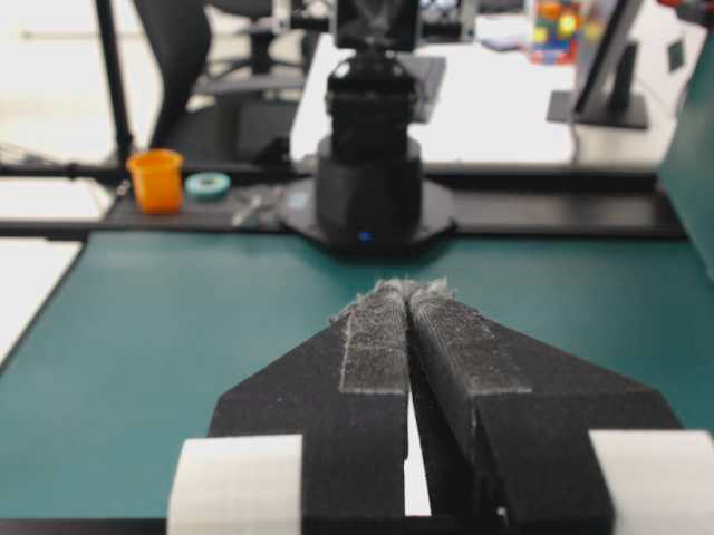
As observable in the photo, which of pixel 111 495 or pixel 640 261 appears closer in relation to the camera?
pixel 111 495

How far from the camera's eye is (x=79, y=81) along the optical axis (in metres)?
3.769

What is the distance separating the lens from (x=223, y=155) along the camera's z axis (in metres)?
1.500

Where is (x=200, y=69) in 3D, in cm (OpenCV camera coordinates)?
(-37.2, -51.0, 177.3)

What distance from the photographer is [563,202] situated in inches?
36.87

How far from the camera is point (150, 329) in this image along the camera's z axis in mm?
668

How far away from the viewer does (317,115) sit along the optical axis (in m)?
1.195

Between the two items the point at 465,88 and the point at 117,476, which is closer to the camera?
the point at 117,476

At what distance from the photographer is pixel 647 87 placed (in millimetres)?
1341

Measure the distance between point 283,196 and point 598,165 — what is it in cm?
47.9

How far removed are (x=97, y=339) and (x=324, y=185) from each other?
0.294 m

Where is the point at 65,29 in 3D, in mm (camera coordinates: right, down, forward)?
(-1649, -1429, 4158)

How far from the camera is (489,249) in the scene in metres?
0.836

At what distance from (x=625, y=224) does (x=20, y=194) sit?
1956 millimetres

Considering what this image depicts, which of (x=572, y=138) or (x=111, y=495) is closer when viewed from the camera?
(x=111, y=495)

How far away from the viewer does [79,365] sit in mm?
617

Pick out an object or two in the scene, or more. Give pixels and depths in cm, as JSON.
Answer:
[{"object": "orange cup", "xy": [156, 180], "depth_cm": 85.9}]

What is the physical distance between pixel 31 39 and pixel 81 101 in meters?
1.075
